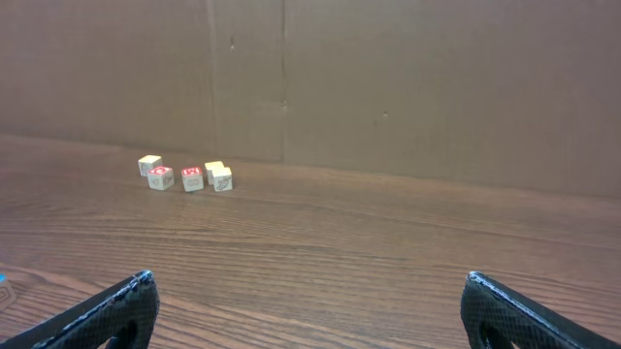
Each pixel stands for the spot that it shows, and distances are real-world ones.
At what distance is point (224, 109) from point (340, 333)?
1.584ft

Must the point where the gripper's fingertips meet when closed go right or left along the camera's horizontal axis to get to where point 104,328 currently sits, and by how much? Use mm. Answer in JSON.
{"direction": "left", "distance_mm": 46}

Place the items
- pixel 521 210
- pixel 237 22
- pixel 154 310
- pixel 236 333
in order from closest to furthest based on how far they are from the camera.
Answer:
pixel 154 310
pixel 236 333
pixel 521 210
pixel 237 22

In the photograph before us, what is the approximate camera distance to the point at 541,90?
0.511 metres

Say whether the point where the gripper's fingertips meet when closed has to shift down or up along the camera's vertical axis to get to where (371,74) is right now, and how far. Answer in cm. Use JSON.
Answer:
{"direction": "up", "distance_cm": 20.9}

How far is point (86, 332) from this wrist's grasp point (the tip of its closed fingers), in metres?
0.055

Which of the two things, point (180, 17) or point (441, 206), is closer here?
point (441, 206)

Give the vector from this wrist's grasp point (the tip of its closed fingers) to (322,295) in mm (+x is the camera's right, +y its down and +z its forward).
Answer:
(16, 96, 242)

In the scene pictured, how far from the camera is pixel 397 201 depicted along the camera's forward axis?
1.728 ft

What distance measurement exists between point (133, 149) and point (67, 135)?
7.83 inches

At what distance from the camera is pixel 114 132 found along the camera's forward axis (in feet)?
2.364

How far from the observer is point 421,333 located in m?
0.297

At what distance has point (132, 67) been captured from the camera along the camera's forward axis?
643 mm

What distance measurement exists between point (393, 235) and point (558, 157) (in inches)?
14.05

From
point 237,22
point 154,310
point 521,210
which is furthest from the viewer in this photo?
point 237,22

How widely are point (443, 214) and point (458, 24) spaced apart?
0.303 meters

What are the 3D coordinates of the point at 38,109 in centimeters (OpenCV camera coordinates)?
(-64.1, -15.3, 74.2)

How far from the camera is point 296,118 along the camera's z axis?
61.3 cm

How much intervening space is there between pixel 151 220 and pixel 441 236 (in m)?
0.414

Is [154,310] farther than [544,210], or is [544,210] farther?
[544,210]

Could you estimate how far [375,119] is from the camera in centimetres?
58.3

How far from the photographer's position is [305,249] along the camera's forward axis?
0.406m

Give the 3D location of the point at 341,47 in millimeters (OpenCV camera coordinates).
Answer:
(58, -219, 544)

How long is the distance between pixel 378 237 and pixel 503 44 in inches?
14.48

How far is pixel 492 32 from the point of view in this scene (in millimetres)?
492

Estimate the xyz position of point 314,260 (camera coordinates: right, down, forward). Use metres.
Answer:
(0.009, 0.107, 0.387)

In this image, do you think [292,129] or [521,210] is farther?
[292,129]
